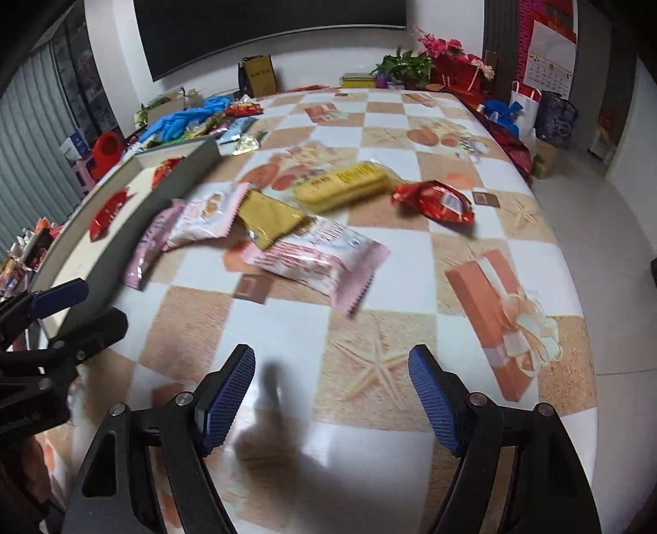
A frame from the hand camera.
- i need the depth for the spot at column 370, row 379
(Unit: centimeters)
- About 12.0 centimeters
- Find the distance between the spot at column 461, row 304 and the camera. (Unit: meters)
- About 0.137 meters
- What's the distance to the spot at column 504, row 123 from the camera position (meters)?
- About 0.851 meters
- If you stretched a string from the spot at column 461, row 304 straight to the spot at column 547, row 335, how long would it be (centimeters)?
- About 6.6 centimeters
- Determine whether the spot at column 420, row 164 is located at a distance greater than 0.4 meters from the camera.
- No
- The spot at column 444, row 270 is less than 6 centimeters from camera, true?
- No
